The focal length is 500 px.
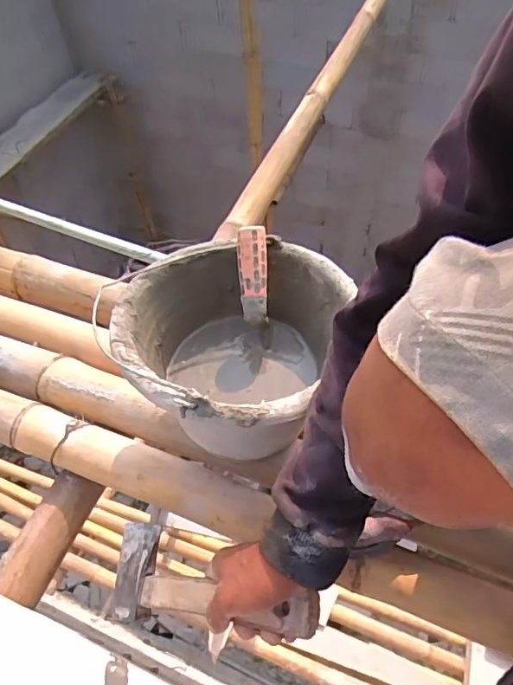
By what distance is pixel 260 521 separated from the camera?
0.53 meters

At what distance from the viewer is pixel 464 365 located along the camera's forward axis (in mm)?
143

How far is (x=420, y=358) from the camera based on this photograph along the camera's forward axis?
151 millimetres

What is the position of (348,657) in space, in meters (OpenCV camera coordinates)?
(0.327, 1.126, 1.716)

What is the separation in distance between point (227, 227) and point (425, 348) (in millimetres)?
822

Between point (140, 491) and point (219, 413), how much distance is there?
0.21m

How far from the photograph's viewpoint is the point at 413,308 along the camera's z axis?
0.543 feet

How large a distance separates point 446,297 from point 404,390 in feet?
0.10

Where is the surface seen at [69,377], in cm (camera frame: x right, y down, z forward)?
(-24.6, 4.7, 65.3)

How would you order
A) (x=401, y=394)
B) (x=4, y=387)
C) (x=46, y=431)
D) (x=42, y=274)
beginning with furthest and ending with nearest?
(x=42, y=274), (x=4, y=387), (x=46, y=431), (x=401, y=394)

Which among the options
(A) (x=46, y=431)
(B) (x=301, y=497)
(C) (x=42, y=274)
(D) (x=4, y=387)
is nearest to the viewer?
(B) (x=301, y=497)

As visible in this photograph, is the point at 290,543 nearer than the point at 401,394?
No

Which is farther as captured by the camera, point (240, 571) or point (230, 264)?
point (230, 264)

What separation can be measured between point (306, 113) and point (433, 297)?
108.8cm

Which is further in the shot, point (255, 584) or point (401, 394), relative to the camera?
point (255, 584)

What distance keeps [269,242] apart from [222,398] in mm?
183

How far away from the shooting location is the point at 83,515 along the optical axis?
0.62 metres

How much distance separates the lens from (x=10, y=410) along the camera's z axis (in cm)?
62.6

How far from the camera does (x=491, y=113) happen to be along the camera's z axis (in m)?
0.20

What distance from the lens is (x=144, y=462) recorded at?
56.9 cm

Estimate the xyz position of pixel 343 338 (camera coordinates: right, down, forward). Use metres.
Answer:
(0.062, -0.002, 0.358)

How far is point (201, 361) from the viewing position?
58.9 centimetres

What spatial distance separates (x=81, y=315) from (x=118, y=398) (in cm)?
20.4
